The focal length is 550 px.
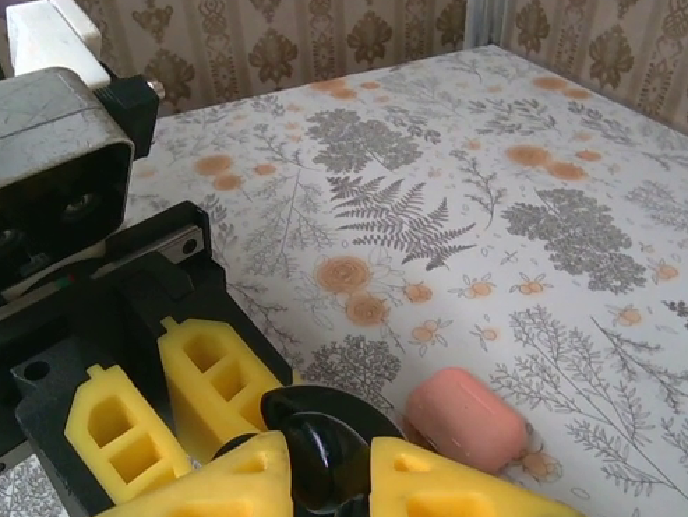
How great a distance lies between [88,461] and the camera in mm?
124

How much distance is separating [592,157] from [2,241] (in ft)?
1.693

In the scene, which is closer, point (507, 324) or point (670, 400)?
point (670, 400)

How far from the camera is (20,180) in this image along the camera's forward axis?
9.6 cm

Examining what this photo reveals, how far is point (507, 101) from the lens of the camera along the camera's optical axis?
619 millimetres

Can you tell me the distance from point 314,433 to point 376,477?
0.035 m

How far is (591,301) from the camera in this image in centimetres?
37.1

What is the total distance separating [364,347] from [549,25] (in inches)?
22.87

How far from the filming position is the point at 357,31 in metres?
0.755

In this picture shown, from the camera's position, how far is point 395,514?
66 millimetres

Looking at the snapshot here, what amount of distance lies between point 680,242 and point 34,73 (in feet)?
1.442

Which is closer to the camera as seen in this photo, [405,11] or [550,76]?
[550,76]

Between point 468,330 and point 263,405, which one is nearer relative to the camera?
point 263,405

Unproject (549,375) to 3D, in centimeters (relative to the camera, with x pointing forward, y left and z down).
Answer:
(32.5, -12.1, 6.9)

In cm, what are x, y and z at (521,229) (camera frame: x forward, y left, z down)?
(43.5, -14.0, -2.3)

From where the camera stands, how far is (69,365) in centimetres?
13.5

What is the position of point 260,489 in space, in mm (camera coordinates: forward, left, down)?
(73, 11, 31)

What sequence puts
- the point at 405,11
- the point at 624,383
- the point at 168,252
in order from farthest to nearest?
the point at 405,11
the point at 624,383
the point at 168,252

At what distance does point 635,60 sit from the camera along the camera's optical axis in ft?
2.025

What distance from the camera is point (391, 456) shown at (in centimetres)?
8.4

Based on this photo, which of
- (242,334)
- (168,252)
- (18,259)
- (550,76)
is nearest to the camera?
(18,259)

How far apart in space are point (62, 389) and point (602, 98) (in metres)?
0.633

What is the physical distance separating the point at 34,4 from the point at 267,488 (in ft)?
0.414
